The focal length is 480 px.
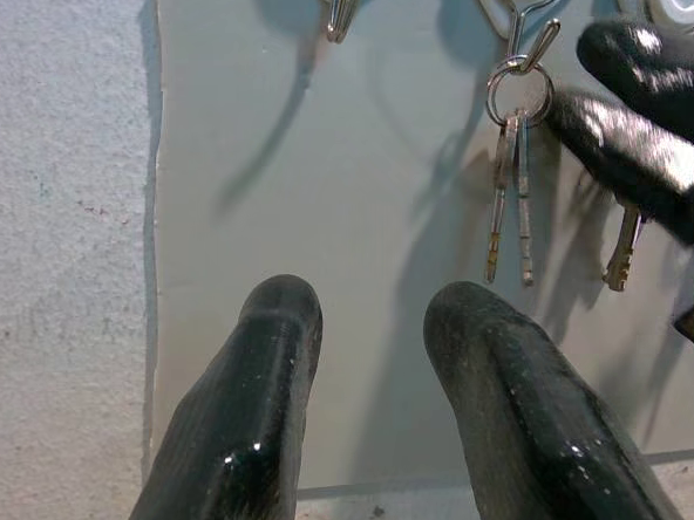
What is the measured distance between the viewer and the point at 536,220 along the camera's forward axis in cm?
17.0

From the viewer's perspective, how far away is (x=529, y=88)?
156 millimetres

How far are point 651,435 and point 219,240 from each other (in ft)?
0.683

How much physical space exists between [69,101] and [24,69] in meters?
0.013

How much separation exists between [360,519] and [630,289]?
142 mm

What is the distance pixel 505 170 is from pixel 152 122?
113 mm

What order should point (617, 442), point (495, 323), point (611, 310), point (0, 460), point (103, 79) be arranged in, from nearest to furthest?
1. point (617, 442)
2. point (495, 323)
3. point (103, 79)
4. point (0, 460)
5. point (611, 310)

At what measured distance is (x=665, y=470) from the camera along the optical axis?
0.227 metres

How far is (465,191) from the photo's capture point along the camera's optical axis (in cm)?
16.1

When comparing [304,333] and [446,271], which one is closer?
[304,333]

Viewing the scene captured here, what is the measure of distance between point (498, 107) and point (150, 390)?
148 mm

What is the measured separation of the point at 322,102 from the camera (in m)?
0.143

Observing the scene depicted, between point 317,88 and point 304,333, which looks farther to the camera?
point 317,88

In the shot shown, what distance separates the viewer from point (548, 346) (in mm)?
74

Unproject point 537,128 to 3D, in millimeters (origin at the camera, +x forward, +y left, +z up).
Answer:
(161, -64, 44)

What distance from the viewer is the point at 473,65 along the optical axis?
5.90 inches

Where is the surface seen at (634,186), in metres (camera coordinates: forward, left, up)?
(0.147, -0.088, 0.023)

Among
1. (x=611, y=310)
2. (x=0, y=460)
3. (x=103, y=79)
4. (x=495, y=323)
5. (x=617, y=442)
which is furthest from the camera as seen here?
(x=611, y=310)

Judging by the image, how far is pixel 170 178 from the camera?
0.460 ft

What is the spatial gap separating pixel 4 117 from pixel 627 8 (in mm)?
192

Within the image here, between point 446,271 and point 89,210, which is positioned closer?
point 89,210

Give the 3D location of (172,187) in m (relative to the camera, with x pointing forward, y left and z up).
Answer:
(0.141, 0.052, 0.021)

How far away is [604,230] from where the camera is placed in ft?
0.583
